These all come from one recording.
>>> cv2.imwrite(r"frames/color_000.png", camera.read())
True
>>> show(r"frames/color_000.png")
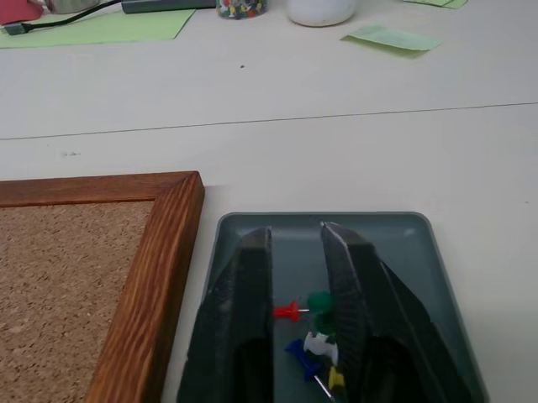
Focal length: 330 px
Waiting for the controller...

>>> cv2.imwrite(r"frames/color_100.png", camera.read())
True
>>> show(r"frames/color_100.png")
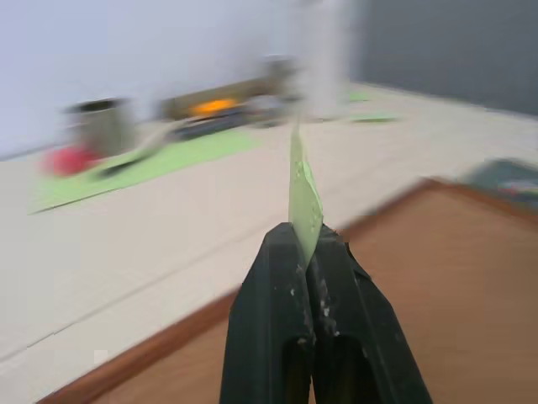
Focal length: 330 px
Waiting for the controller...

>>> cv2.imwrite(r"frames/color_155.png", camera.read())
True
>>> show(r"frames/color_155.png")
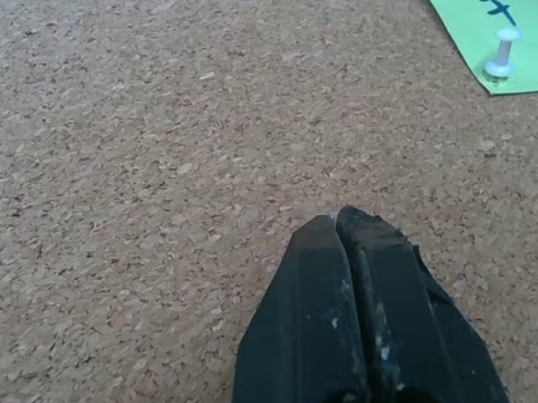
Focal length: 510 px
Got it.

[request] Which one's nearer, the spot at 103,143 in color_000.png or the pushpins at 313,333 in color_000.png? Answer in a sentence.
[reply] Looking at the spot at 103,143 in color_000.png and the pushpins at 313,333 in color_000.png, the camera sits closer to the pushpins at 313,333 in color_000.png.
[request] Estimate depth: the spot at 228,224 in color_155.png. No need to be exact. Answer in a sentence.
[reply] The distance between the lens and the spot at 228,224 in color_155.png is 11 centimeters.
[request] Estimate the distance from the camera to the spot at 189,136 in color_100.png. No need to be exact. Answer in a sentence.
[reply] The depth of the spot at 189,136 in color_100.png is 53 centimeters.
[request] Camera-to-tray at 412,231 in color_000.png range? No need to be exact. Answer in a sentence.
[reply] The depth of the tray at 412,231 in color_000.png is 15 centimeters.
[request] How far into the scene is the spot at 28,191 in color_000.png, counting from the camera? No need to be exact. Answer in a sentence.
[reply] The range from the camera to the spot at 28,191 in color_000.png is 18 centimeters.
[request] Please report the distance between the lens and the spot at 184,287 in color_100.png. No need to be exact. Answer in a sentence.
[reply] The distance between the lens and the spot at 184,287 in color_100.png is 25 centimeters.
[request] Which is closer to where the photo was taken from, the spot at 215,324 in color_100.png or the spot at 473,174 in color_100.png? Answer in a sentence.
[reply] Of the spot at 215,324 in color_100.png and the spot at 473,174 in color_100.png, the shallower in depth is the spot at 215,324 in color_100.png.
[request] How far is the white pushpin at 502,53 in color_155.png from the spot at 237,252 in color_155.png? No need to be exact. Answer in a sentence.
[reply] The real-world distance between the white pushpin at 502,53 in color_155.png and the spot at 237,252 in color_155.png is approximately 10 centimeters.
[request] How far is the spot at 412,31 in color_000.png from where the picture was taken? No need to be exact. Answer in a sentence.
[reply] The distance from the camera to the spot at 412,31 in color_000.png is 32 centimeters.
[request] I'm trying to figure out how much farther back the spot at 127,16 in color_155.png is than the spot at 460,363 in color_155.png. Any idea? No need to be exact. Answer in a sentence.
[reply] Compared with the spot at 460,363 in color_155.png, the spot at 127,16 in color_155.png is farther from the lens by 10 centimeters.
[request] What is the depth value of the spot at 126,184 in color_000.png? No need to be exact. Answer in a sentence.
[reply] The spot at 126,184 in color_000.png sits 17 centimeters from the camera.
